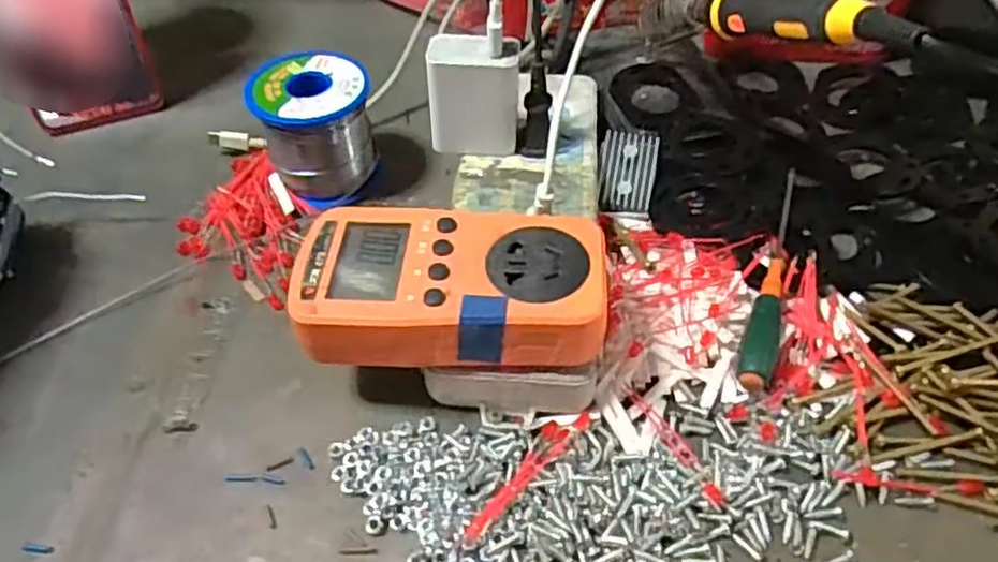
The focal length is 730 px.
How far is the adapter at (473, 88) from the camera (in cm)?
39.1
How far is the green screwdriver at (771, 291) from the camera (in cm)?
36.6
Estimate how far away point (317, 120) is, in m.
0.388
